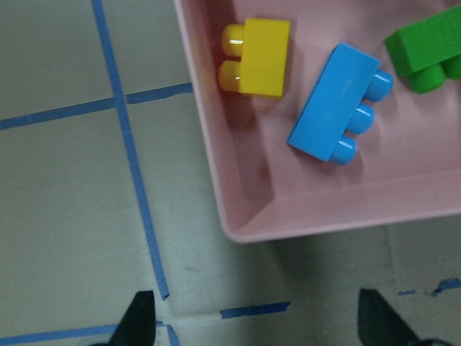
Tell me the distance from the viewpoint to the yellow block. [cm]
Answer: 28.7
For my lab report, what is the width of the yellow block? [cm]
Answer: 5.6
